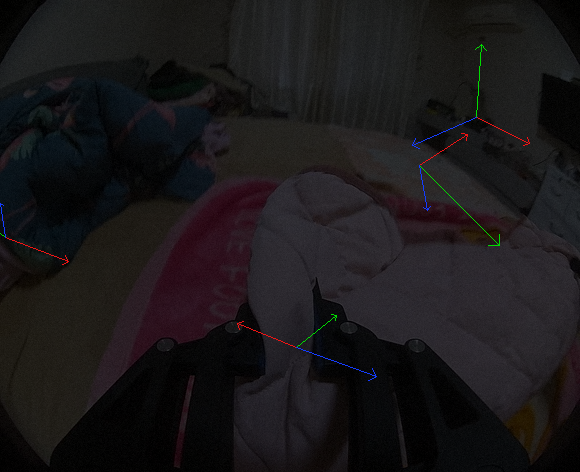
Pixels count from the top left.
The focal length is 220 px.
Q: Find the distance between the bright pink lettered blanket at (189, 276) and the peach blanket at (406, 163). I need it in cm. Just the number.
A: 90.1
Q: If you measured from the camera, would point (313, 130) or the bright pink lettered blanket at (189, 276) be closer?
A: bright pink lettered blanket at (189, 276)
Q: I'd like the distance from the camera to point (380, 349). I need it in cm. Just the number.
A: 6.4
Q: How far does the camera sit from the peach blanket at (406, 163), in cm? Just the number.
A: 82.4
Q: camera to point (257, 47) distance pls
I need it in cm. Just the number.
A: 175.0
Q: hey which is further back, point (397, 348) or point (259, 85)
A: point (259, 85)
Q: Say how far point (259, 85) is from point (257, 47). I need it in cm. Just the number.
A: 47.0
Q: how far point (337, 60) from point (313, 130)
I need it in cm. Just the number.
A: 148.4
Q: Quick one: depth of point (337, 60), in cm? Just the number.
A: 182.1
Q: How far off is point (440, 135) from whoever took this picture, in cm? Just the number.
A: 197.8
